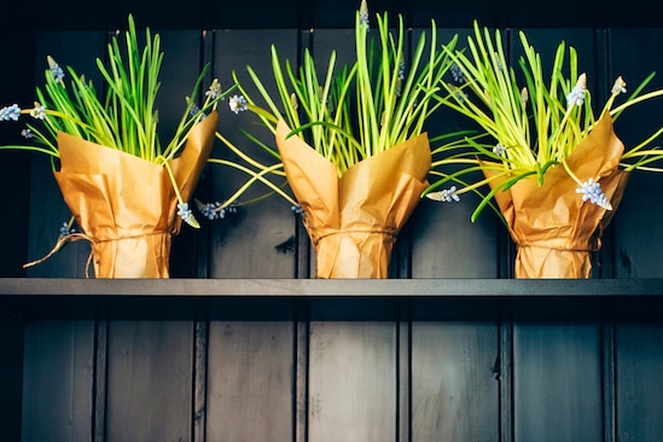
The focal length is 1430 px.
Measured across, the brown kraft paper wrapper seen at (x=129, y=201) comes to 15.5 centimeters.
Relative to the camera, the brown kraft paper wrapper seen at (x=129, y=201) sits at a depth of 148.9 centimeters.
